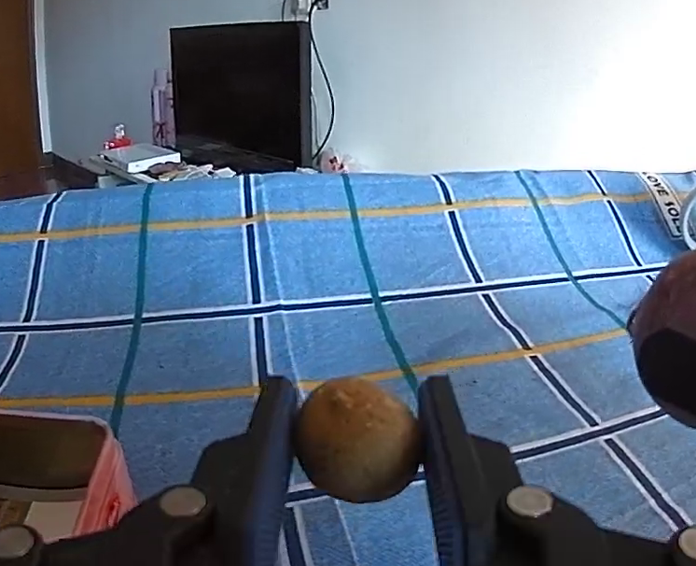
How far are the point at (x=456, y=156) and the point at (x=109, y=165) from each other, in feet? They're about 4.7 ft apart.
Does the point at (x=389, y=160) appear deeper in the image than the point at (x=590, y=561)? Yes.
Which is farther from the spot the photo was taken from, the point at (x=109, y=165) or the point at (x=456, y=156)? It's the point at (x=109, y=165).
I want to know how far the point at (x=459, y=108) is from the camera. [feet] It's 4.7 ft away.
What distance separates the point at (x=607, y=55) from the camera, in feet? Approximately 3.6 ft.
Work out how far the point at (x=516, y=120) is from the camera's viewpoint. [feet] It's about 4.4 ft away.
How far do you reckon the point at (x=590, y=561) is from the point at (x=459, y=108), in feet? It comes to 4.9 ft.
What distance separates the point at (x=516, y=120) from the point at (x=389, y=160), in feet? It comes to 1.4 ft.
